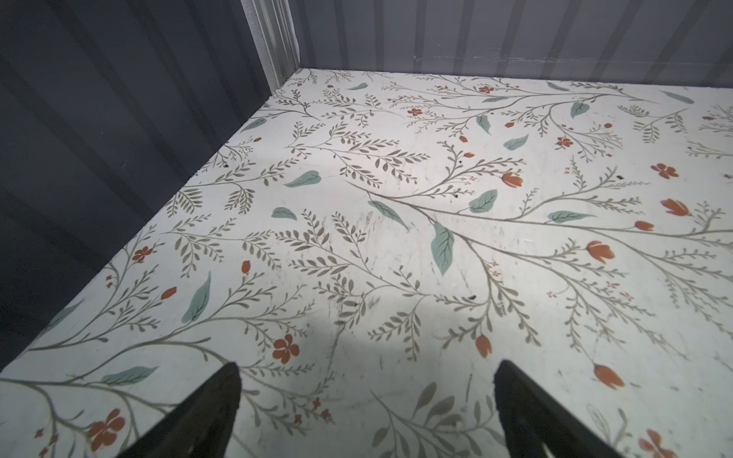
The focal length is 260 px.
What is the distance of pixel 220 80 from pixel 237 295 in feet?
0.927

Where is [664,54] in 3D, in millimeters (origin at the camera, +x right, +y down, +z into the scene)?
(343, -189, 296)

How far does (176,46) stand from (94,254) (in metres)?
0.204

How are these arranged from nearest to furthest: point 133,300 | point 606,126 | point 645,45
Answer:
1. point 133,300
2. point 606,126
3. point 645,45

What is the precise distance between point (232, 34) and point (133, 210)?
238 millimetres

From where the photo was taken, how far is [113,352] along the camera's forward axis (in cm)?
15.0

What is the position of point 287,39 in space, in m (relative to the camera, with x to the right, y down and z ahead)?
(-0.121, -0.269, 0.388)

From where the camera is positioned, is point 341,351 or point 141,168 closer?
point 341,351

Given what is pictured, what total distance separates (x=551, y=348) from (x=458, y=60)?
359mm

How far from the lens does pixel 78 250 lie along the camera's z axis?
0.208 meters

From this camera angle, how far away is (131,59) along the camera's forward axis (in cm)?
22.8

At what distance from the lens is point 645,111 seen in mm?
252

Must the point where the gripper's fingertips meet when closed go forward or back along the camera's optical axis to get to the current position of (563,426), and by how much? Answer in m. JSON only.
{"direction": "back", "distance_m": 0.029}

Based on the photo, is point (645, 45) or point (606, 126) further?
point (645, 45)

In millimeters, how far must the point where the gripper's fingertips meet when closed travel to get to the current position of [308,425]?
53

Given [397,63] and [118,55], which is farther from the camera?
[397,63]

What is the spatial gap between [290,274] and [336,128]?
166 millimetres

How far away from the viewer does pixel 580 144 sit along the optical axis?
0.755ft

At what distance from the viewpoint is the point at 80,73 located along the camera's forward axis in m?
0.197

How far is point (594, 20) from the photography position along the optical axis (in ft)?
0.959

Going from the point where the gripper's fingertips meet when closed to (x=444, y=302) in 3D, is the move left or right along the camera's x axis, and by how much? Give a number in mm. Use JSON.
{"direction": "right", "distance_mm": 47}

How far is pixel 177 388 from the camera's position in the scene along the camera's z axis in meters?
0.136

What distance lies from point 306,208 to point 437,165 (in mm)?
119

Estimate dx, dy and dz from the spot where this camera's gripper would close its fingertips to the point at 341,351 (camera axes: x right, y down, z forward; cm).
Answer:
(-1.3, 1.2, 4.7)

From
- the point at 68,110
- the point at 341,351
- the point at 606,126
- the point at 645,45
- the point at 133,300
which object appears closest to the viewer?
the point at 341,351

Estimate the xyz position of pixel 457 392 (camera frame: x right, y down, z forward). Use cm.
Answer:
(4.4, 7.5, 12.6)

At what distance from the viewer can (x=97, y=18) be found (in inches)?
7.97
